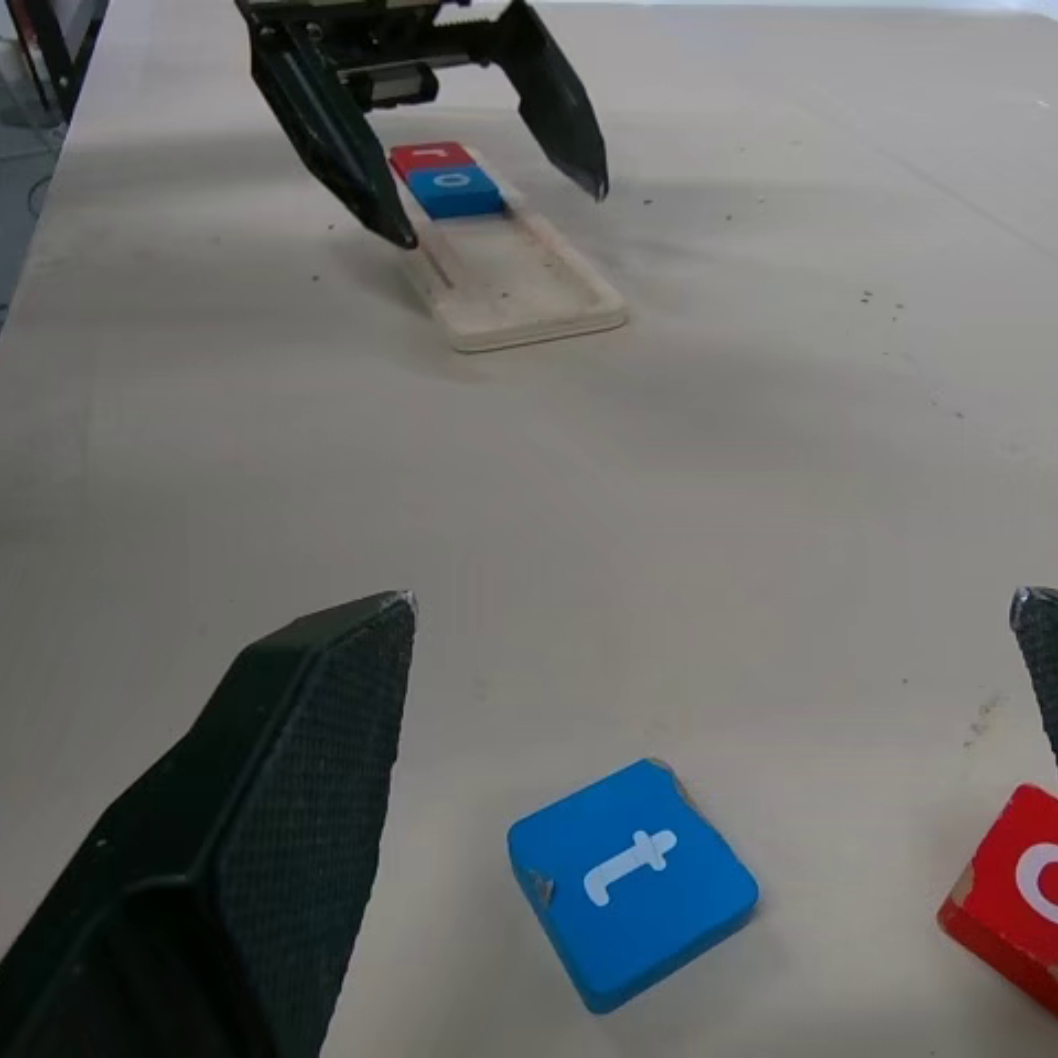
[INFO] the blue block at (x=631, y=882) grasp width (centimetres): 3.3
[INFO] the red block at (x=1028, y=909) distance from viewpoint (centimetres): 14.0
